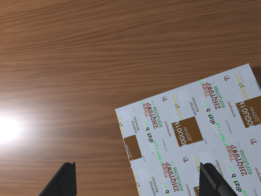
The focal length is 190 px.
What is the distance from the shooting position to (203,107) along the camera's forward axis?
295 mm

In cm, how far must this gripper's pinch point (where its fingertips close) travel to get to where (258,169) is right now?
23.6

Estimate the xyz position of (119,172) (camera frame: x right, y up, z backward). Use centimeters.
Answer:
(-2.0, -13.5, -34.6)

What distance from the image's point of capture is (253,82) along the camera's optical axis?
0.927ft

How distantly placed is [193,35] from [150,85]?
119 mm

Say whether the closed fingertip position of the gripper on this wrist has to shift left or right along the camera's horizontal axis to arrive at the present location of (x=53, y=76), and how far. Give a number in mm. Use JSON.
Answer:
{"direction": "left", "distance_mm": 168}

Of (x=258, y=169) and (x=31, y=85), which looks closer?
(x=258, y=169)

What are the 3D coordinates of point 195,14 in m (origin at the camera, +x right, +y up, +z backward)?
(0.119, 0.152, -0.350)

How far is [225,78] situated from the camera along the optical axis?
0.293 meters

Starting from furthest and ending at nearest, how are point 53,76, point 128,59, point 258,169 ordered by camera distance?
point 53,76 > point 128,59 > point 258,169

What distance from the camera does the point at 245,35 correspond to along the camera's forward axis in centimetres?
32.4

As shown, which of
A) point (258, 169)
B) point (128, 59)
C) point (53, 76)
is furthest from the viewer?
point (53, 76)

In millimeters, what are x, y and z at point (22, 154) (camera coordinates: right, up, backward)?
(-226, -118, -400)

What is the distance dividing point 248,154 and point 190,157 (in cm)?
8.0

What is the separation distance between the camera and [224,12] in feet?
1.108

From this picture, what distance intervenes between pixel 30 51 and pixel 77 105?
6.90 inches

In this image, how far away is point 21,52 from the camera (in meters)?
0.437

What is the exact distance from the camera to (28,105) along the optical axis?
1.355 ft

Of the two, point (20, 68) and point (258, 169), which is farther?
point (20, 68)

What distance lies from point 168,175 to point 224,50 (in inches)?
9.02

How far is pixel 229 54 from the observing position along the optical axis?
0.326m

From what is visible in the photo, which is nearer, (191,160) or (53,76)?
(191,160)

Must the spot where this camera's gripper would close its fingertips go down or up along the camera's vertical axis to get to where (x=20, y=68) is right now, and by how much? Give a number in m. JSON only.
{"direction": "up", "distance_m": 0.116}

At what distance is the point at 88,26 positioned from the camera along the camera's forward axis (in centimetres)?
40.2

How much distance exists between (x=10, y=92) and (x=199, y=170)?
416mm

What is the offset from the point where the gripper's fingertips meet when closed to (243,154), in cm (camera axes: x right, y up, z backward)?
(15.8, -3.2, -15.8)

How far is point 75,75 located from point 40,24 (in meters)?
0.157
